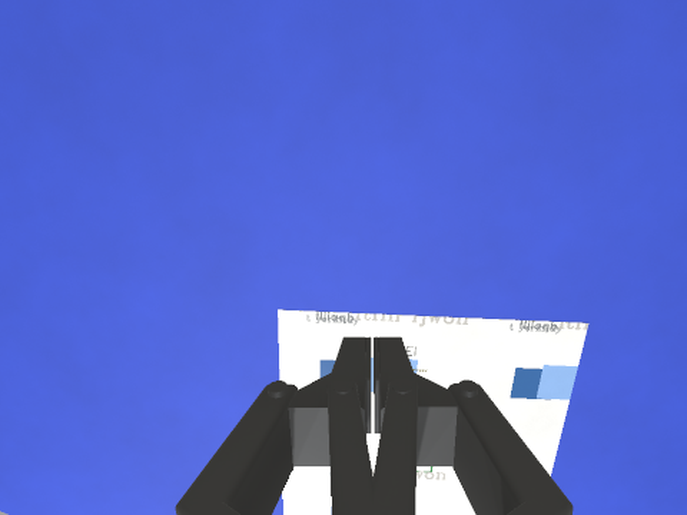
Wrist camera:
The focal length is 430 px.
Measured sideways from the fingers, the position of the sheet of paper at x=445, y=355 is 0.052 m to the right.
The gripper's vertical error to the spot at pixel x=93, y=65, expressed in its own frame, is 0.096 m up.
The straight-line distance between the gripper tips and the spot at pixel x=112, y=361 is 0.254 m.
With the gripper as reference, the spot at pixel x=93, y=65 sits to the left.
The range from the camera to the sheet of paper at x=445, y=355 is 0.300 m.
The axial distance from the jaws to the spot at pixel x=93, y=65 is 0.145 m.
